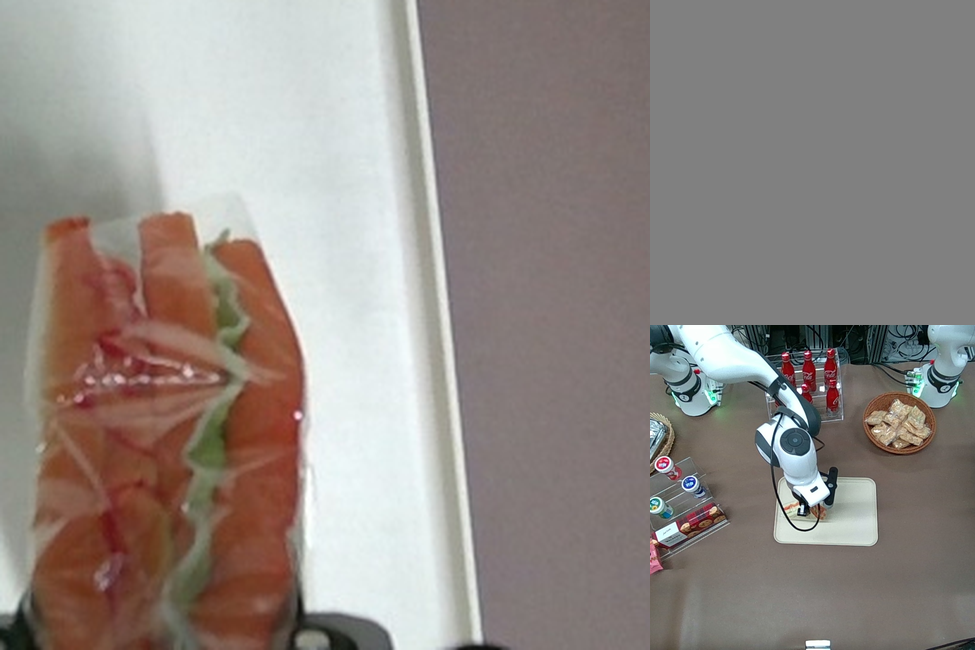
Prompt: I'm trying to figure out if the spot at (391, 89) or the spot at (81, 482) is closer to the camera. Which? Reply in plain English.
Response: Between the spot at (81, 482) and the spot at (391, 89), the nearer to the camera turns out to be the spot at (81, 482).

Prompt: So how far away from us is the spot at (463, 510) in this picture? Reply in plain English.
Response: The range from the camera to the spot at (463, 510) is 31.8 centimeters.

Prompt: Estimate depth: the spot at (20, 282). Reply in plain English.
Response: By my estimate, the spot at (20, 282) is 27.3 centimeters from the camera.

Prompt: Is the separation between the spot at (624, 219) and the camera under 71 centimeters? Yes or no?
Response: yes

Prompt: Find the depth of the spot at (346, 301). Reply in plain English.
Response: Looking through the camera, the spot at (346, 301) is about 29.8 centimeters away.

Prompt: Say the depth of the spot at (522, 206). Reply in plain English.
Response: The camera's distance to the spot at (522, 206) comes out to 30.7 centimeters.

